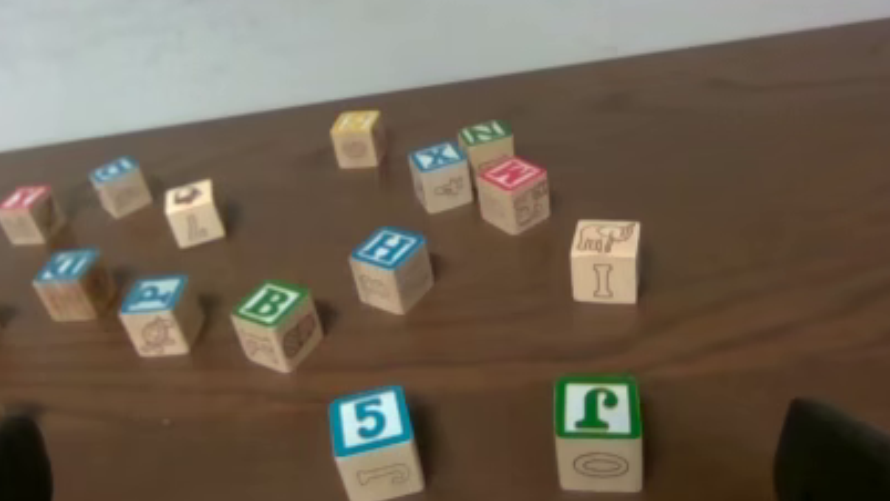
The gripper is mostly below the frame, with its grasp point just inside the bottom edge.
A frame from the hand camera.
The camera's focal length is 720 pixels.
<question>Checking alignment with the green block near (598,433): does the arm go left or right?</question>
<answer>right</answer>
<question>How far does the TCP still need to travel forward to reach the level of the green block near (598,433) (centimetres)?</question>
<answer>12.6 centimetres</answer>
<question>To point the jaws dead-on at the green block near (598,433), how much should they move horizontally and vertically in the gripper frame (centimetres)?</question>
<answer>right by 7.0 centimetres, down by 10.4 centimetres</answer>
